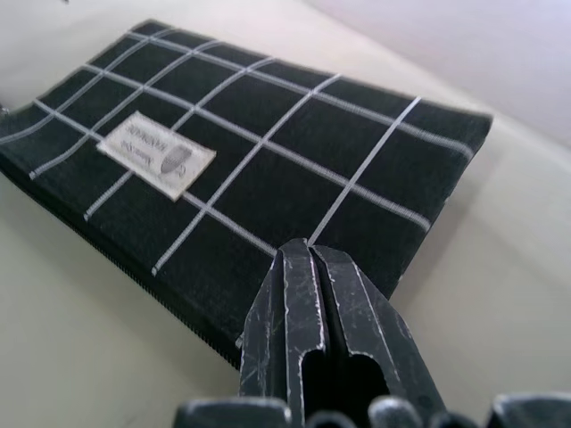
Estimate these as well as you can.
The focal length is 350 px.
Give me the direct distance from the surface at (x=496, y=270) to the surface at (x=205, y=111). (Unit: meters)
approximately 0.136 meters
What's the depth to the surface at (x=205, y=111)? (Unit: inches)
approximately 6.3 inches
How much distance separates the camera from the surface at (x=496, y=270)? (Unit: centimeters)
approximately 12.9 centimeters
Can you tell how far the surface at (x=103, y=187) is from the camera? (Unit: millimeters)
approximately 141 millimeters
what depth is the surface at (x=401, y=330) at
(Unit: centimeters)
approximately 6.3 centimeters
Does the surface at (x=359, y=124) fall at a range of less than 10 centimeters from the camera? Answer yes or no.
no
